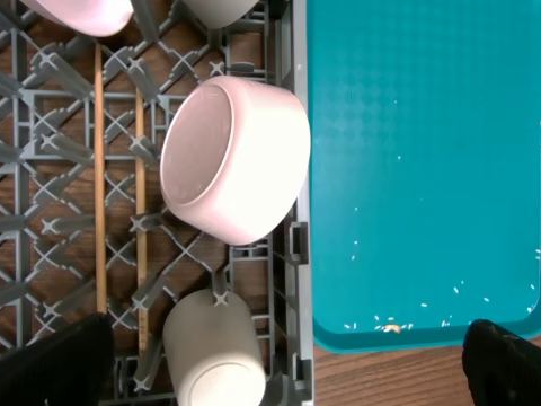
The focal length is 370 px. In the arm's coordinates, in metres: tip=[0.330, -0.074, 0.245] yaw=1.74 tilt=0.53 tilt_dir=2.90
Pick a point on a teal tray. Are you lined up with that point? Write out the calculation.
Teal tray: pixel (436, 73)
Spot straight below the gripper: (227, 247)
Offset right in the picture: about 0.214 m
Offset up in the picture: about 0.180 m
Picture right, in the arm's axes = (cos(yaw), sin(yaw)) = (cos(1.74), sin(1.74)) = (-0.168, 0.986)
Picture up, in the arm's axes = (-sin(yaw), cos(yaw)) = (-0.986, -0.168)
Move = offset right * picture right + offset up * picture up = 0.214 * (-0.168, 0.986) + 0.180 * (-0.986, -0.168) = (-0.213, 0.181) m
Goal = tip + move = (0.330, -0.074) + (-0.213, 0.181) = (0.117, 0.107) m
Distance to move = sqrt((-0.213)^2 + 0.181^2) = 0.280 m
Lined up (within 0.02 m)? 0.280 >= 0.02, so no
